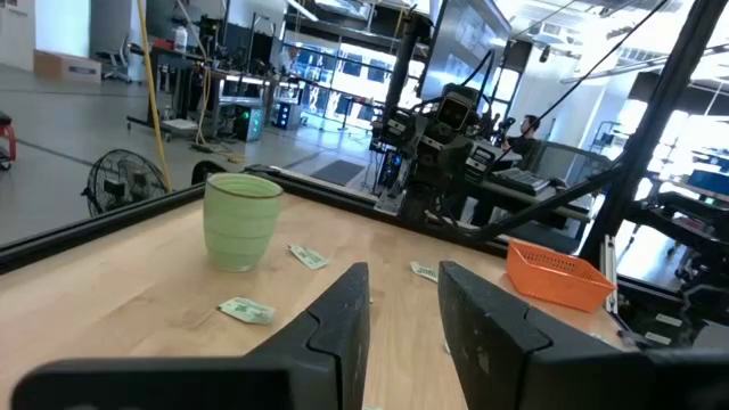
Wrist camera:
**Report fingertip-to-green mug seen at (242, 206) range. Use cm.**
33.2 centimetres

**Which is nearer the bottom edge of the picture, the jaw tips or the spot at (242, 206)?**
the jaw tips

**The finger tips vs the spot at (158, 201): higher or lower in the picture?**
lower

